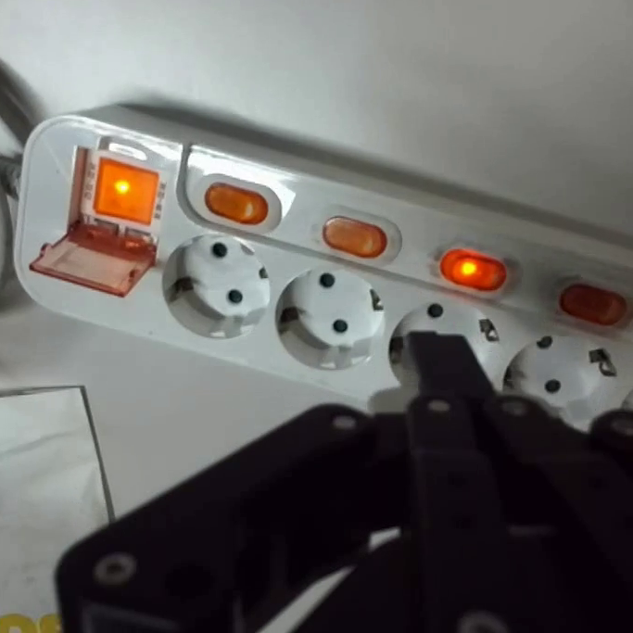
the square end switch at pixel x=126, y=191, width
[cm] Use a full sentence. The physical width of the square end switch at pixel x=126, y=191 comes out to 2.2 centimeters.
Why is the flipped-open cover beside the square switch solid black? The flipped-open cover isn't solid black; it is a see-through reddish colour.
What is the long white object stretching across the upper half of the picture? A power strip
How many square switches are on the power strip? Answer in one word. One
